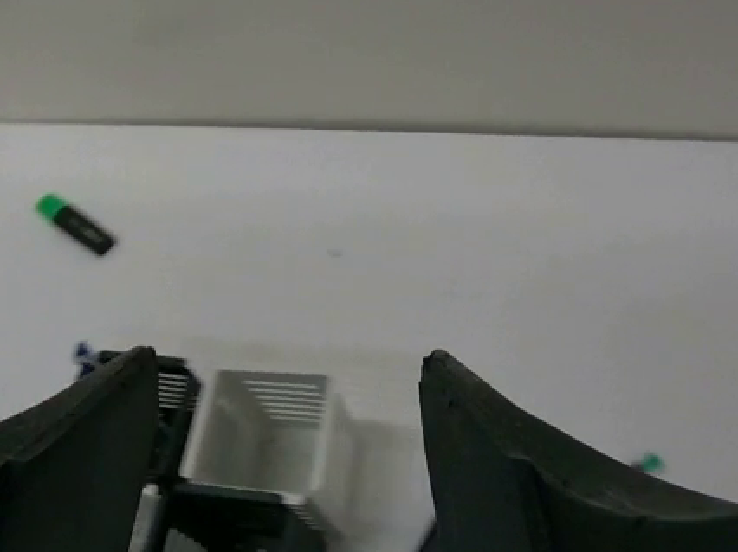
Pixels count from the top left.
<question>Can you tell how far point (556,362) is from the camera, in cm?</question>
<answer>51.3</answer>
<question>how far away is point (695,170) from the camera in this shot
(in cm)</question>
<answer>58.4</answer>
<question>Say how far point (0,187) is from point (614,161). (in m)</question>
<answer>0.625</answer>
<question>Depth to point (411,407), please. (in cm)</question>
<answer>51.1</answer>
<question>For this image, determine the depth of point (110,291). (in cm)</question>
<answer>61.4</answer>
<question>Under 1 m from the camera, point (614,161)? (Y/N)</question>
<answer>Y</answer>
